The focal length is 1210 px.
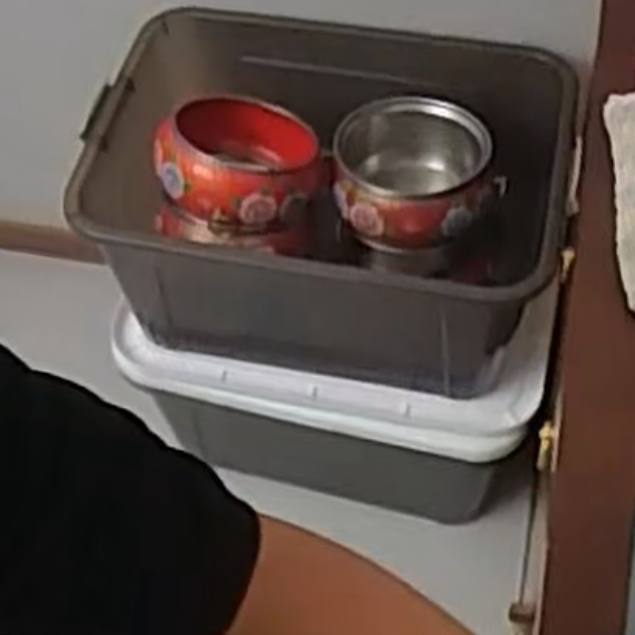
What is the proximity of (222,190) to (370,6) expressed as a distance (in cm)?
27.8

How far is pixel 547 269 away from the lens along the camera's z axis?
3.778 ft

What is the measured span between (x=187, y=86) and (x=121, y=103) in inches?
5.14

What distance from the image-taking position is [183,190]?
1266 millimetres

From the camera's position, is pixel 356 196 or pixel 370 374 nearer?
pixel 356 196

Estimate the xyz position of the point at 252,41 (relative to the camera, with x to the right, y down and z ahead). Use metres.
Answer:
(-0.077, -0.326, 1.406)

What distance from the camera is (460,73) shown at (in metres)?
1.38

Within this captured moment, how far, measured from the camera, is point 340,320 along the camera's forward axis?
1.44 metres

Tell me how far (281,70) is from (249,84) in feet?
0.15

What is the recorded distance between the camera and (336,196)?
1.30 metres

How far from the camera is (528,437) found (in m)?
1.39

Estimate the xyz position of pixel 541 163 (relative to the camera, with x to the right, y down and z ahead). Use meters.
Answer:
(0.256, -0.177, 1.382)

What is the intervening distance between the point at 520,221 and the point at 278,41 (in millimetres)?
356

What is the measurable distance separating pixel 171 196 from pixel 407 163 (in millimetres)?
290

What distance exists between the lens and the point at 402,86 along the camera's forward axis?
139.6cm

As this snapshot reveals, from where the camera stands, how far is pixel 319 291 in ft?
4.71

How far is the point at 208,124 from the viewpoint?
4.455 ft

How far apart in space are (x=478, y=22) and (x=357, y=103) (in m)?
0.19

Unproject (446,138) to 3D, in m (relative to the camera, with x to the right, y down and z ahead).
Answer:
(0.148, -0.206, 1.384)
